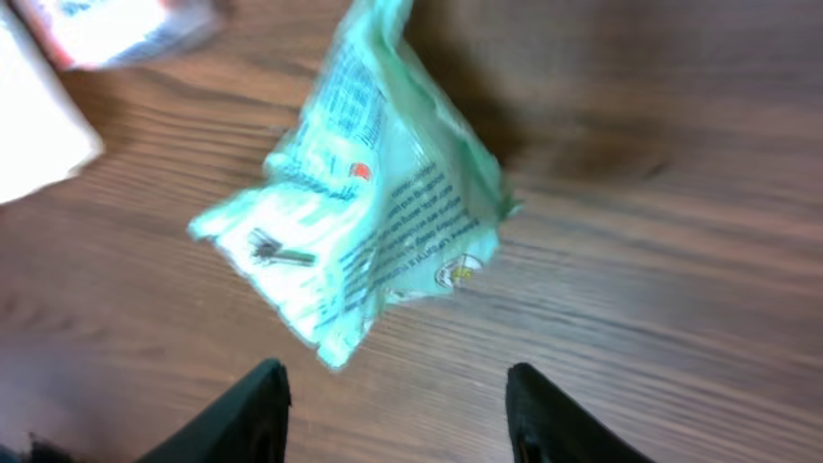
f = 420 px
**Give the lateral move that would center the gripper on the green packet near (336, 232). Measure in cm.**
2.1 left

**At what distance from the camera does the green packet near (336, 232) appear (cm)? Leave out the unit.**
12.3

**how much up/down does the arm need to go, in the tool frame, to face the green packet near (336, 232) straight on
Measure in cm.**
1.9 up

